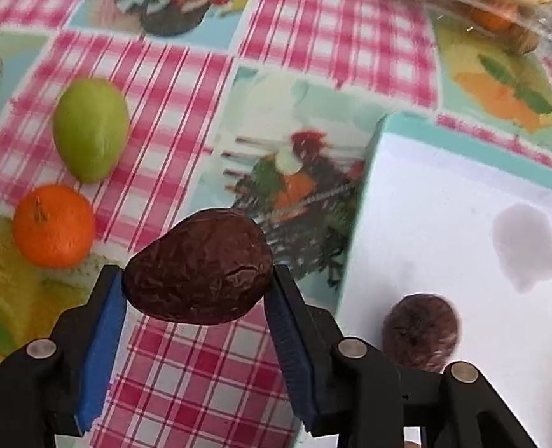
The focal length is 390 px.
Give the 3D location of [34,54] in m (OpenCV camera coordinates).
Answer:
(-0.155, -0.109, 0.200)

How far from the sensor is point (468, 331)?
17.4 centimetres

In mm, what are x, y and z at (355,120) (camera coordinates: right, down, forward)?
(45, -55, 206)

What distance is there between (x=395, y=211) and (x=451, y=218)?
34 millimetres

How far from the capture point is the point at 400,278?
179 millimetres

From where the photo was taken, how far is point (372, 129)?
0.674ft

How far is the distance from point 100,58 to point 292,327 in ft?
0.651

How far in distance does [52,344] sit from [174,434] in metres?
0.100

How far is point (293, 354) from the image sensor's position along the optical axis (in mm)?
91

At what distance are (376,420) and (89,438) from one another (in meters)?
0.138

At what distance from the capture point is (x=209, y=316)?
10.7 centimetres

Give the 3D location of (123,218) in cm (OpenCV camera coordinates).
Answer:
(-7.2, -0.2, 17.6)

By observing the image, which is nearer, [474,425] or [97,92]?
[474,425]

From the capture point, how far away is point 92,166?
16.3cm

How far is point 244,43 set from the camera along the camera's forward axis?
0.215 m

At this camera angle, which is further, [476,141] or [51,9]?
[51,9]

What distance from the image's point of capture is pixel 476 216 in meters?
0.194

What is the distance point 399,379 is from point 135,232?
0.139 metres

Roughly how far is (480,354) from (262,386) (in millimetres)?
110

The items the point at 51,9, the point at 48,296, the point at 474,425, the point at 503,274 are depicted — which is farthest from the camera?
the point at 51,9

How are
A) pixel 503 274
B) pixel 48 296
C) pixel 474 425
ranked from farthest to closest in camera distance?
1. pixel 503 274
2. pixel 48 296
3. pixel 474 425

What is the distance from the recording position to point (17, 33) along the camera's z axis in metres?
0.205

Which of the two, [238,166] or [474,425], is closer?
[474,425]
